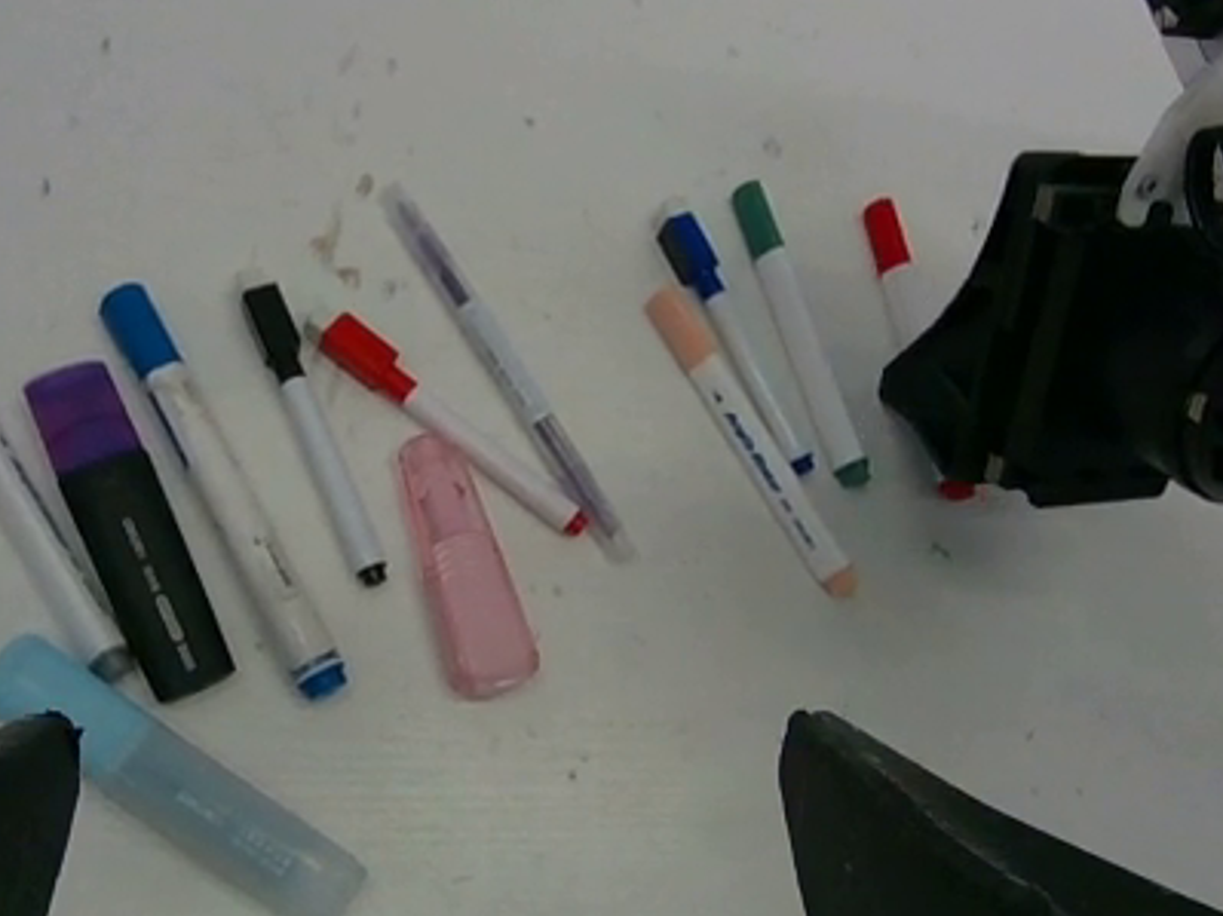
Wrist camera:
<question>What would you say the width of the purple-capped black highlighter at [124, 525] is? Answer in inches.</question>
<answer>about 1.1 inches</answer>
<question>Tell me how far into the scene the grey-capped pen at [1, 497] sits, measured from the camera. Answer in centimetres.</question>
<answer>about 34.7 centimetres</answer>
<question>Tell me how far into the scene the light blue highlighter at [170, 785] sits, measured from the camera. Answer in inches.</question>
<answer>about 12.7 inches</answer>
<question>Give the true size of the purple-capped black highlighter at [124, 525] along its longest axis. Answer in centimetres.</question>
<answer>about 10.6 centimetres</answer>
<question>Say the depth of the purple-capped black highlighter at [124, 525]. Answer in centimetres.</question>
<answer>about 34.5 centimetres</answer>
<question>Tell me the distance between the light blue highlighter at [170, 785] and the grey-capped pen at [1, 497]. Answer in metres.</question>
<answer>about 0.100 metres</answer>
